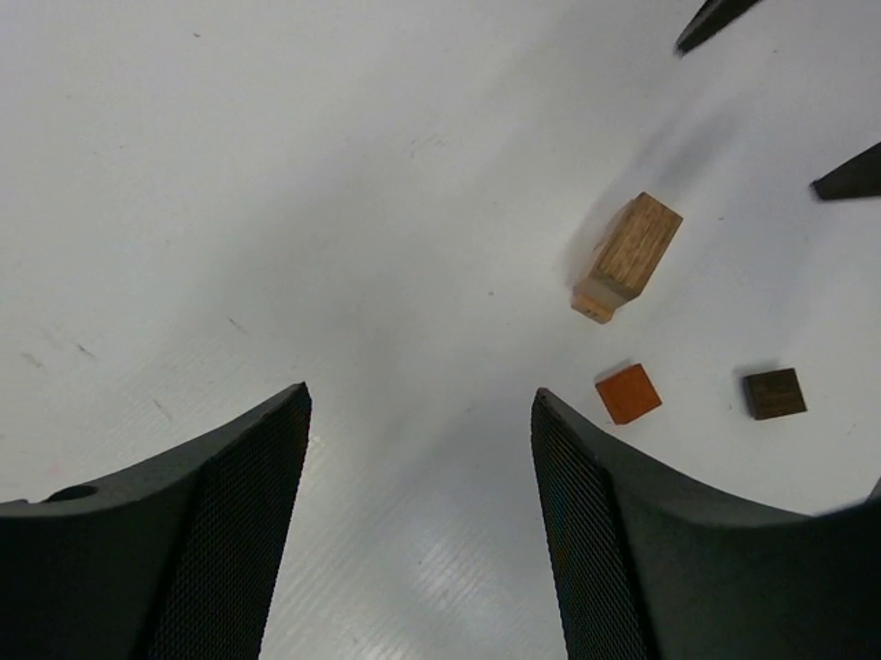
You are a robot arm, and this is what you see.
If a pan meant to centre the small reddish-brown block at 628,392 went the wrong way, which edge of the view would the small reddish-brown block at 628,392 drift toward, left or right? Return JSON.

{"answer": "right"}

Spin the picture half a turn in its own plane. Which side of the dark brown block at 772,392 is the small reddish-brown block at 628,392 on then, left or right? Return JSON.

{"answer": "right"}

